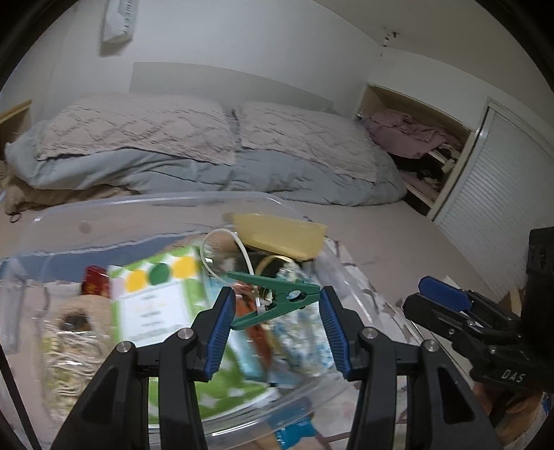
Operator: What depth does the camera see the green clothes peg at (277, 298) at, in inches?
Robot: ~4.5 inches
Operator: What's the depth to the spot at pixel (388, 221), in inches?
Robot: ~34.4 inches
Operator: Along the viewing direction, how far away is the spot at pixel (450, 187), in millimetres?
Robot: ~879 millimetres
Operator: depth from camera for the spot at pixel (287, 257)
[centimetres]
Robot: ~23.4 centimetres
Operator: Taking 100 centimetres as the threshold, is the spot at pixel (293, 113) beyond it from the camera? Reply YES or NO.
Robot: NO
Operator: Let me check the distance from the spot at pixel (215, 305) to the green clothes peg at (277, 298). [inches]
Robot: ~1.4 inches
